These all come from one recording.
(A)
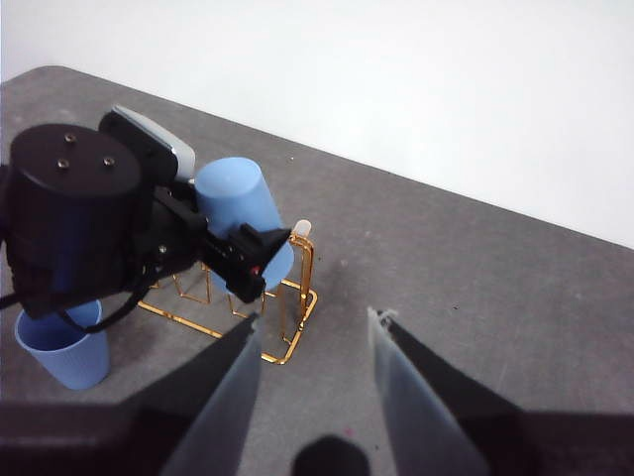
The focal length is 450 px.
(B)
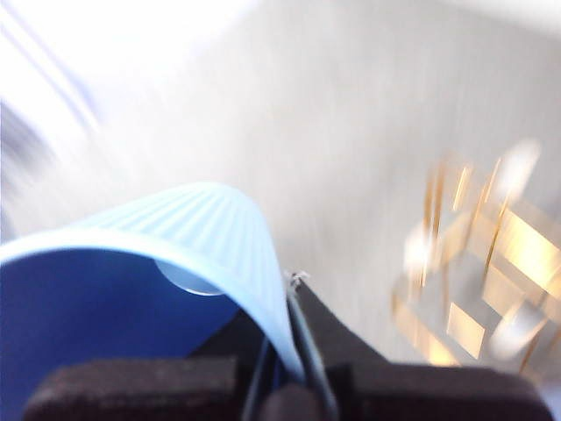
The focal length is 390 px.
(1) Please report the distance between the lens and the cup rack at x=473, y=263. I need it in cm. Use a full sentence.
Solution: The cup rack at x=473, y=263 is at a depth of 44.8 cm.
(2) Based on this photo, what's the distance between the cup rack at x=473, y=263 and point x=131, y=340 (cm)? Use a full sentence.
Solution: distance from the cup rack at x=473, y=263 to point x=131, y=340 is roughly 40.1 cm
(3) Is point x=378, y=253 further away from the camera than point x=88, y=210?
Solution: no
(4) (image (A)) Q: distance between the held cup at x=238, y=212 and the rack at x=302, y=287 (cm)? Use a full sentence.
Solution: The 3D distance between the held cup at x=238, y=212 and the rack at x=302, y=287 comes to 23.8 cm.
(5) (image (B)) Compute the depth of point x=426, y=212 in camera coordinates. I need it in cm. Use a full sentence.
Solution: The camera sees point x=426, y=212 at a depth of 49.5 cm.
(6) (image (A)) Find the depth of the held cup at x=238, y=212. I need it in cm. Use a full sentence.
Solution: The held cup at x=238, y=212 is at a depth of 32.7 cm.
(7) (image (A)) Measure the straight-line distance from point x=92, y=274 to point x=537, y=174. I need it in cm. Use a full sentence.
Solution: The Euclidean distance from point x=92, y=274 to point x=537, y=174 measures 76.9 cm.
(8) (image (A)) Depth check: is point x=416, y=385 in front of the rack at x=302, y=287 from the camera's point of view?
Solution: yes
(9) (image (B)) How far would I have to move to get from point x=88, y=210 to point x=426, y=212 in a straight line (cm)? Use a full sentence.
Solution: The straight-line distance between point x=88, y=210 and point x=426, y=212 is 51.7 cm.
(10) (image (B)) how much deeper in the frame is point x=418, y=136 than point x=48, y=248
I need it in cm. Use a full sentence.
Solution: The depth of point x=418, y=136 exceeds that of point x=48, y=248 by 46.7 cm.
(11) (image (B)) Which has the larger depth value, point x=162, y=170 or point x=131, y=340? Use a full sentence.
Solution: Of point x=162, y=170 and point x=131, y=340, the one with the larger depth is point x=162, y=170.
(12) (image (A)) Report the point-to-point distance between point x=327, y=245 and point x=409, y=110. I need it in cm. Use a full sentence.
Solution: Point x=409, y=110 lies at a distance from point x=327, y=245 of about 29.8 cm.
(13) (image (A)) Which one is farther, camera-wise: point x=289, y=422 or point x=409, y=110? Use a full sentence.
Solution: Between point x=289, y=422 and point x=409, y=110, the object deeper in the scene is point x=409, y=110.
